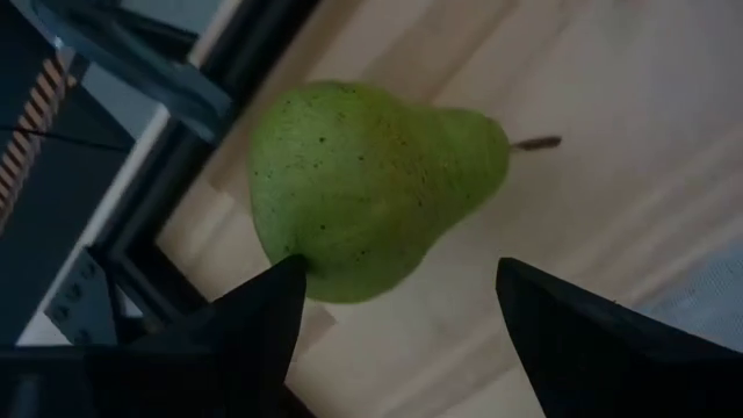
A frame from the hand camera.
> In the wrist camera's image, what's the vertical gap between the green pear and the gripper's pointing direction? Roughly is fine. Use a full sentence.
To line the gripper up with the green pear in its own frame, it must move 0.03 m up.
